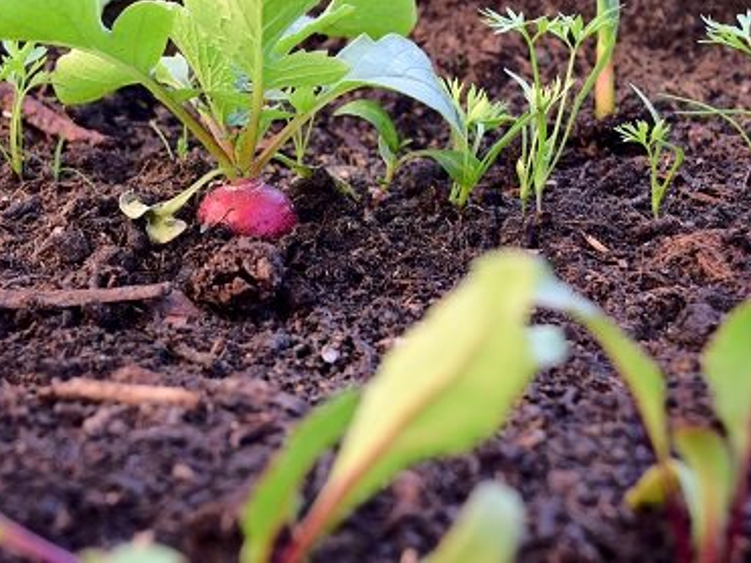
Looking through the camera, the small green sprout at pixel x=547, y=94 is about 0.499 m away.
The segment joining the green leaf at pixel x=442, y=381 and the radish plant at pixel x=213, y=49 has a length of 0.198 m.
Seen from the camera, the green leaf at pixel x=442, y=381 lies at a depth of 0.313 m.
